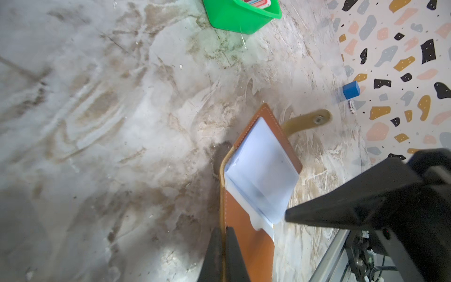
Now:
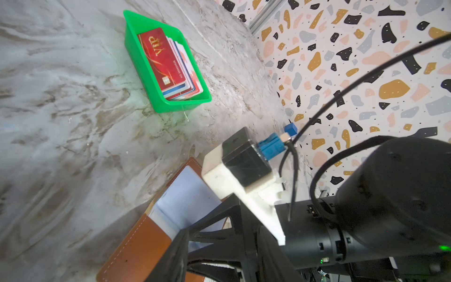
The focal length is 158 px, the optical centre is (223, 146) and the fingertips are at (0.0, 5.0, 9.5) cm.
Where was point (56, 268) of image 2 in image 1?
[108, 183]
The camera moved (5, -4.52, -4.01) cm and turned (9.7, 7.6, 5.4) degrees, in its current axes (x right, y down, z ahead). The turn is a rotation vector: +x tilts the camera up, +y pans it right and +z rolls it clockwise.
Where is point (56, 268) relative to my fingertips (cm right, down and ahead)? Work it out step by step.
In image 1: (108, 183)
Lens distortion: small, but non-square pixels can throw off triangulation
Estimated depth ≈ 12.4 cm
Right of the camera ≈ -13.1 cm
Down from the camera ≈ 9.0 cm
Offset = (right, down, depth) - fingertips = (-13.1, 9.0, 12.4) - (0.0, 5.0, 9.5) = (-13.1, 4.0, 2.9) cm
If I closed now, would that point be between the fingertips? no
